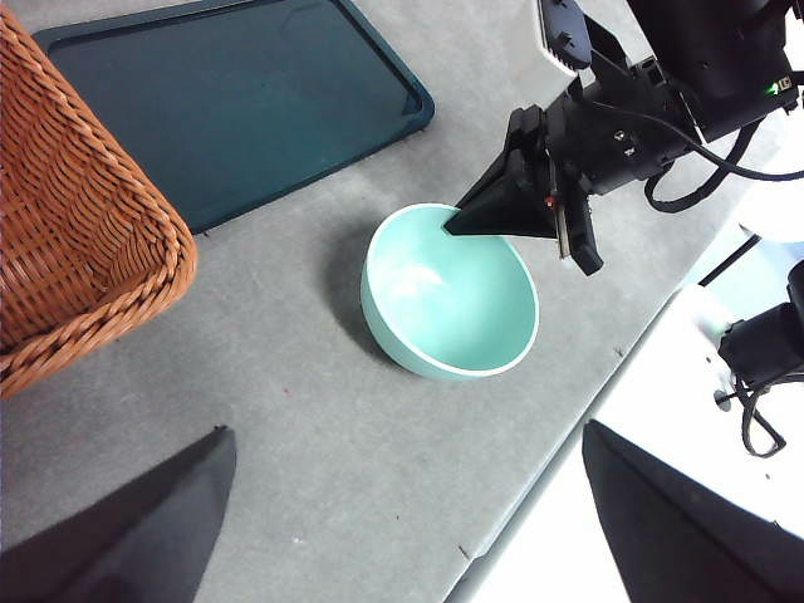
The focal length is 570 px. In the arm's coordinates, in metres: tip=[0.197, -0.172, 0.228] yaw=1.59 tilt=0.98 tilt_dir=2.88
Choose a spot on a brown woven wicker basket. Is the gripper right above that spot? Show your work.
Brown woven wicker basket: at (98, 251)
Where the gripper would land: (258, 571)
Error right in the image ≈ -0.108 m
Error up in the image ≈ 0.145 m
Image right, in the arm's axes = (cos(yaw), sin(yaw)) = (cos(1.59), sin(1.59)) = (-0.019, 1.000)
Image up, in the arm's axes = (-sin(yaw), cos(yaw)) = (-1.000, -0.019)
Move = error right × image right + error up × image up = -0.108 × (-0.019, 1.000) + 0.145 × (-1.000, -0.019) = (-0.143, -0.111) m
Target = tip + move = (0.197, -0.172) + (-0.143, -0.111) = (0.054, -0.283) m
Distance to move = √((-0.143)² + (-0.111)²) = 0.181 m
Lined up (within 0.02 m)? 0.181 ≥ 0.02, so no
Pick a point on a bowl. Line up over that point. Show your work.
Bowl: at (450, 302)
Where the gripper would land: (258, 571)
Error right in the image ≈ 0.113 m
Error up in the image ≈ 0.184 m
Image right, in the arm's axes = (cos(yaw), sin(yaw)) = (cos(1.59), sin(1.59)) = (-0.019, 1.000)
Image up, in the arm's axes = (-sin(yaw), cos(yaw)) = (-1.000, -0.019)
Move = error right × image right + error up × image up = 0.113 × (-0.019, 1.000) + 0.184 × (-1.000, -0.019) = (-0.186, 0.110) m
Target = tip + move = (0.197, -0.172) + (-0.186, 0.110) = (0.011, -0.062) m
Distance to move = √((-0.186)² + 0.110²) = 0.216 m
Lined up already (within 0.02 m)? 0.216 ≥ 0.02, so no
